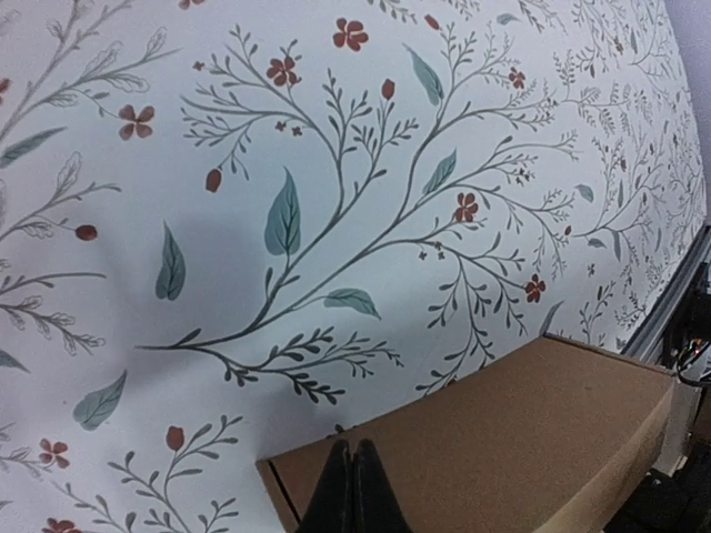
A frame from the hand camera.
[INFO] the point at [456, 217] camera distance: 17 cm
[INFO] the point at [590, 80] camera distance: 22 cm
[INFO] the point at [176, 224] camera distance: 12 cm
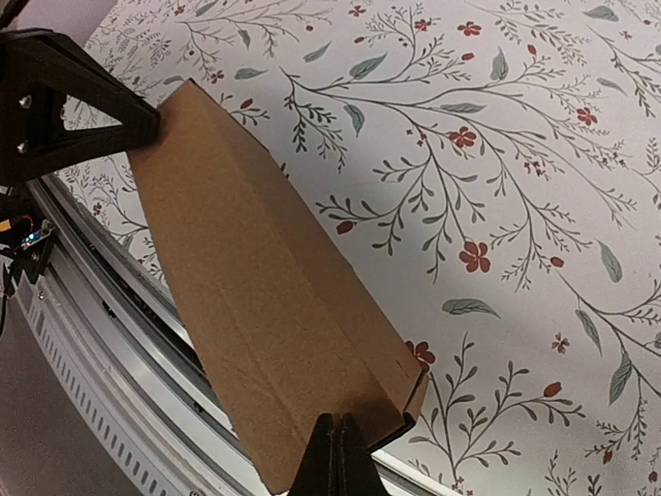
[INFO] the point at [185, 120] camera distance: 14 cm
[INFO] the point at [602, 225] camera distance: 16 cm
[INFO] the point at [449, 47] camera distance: 21 cm
